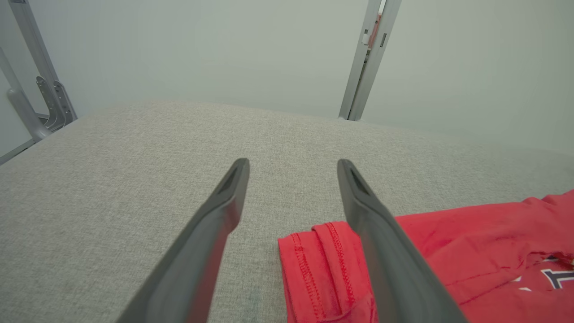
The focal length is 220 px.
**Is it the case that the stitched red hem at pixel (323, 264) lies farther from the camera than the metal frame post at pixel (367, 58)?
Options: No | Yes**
No

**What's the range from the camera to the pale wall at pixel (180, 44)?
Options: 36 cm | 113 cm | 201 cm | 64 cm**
64 cm

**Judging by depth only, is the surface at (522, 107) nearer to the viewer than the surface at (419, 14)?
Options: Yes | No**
No

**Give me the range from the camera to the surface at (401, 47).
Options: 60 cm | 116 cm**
60 cm

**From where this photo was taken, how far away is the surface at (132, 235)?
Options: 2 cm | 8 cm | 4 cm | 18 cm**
18 cm

